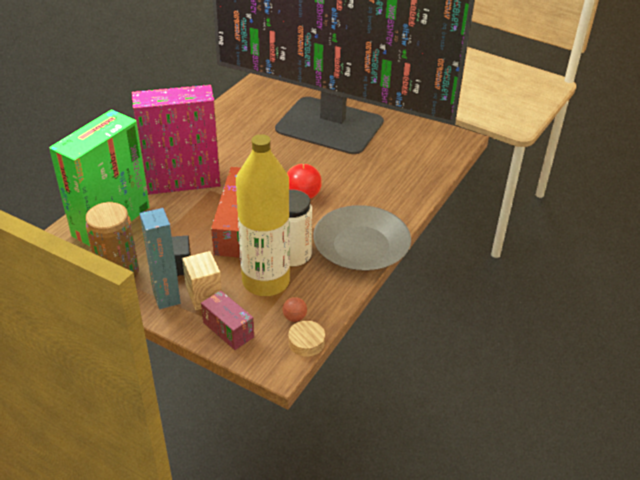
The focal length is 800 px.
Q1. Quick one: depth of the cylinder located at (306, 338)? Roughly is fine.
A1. ~1.3 m.

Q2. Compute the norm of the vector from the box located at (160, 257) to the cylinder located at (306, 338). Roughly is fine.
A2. ~0.3 m.

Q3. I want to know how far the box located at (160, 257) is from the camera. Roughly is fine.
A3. ~1.3 m.

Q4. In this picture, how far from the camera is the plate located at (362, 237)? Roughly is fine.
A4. ~1.6 m.

